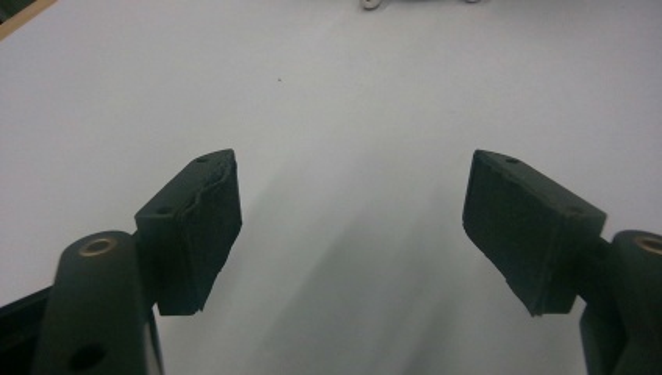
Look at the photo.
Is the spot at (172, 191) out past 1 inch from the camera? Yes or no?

Yes.

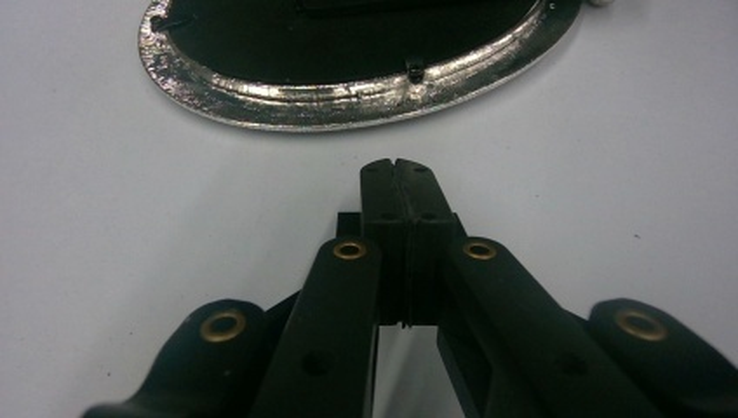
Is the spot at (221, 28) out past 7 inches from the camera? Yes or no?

No.

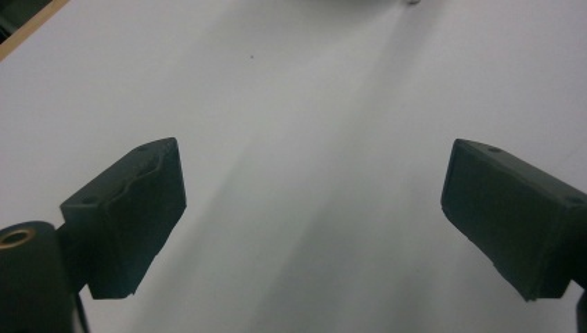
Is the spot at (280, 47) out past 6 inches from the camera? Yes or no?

Yes.

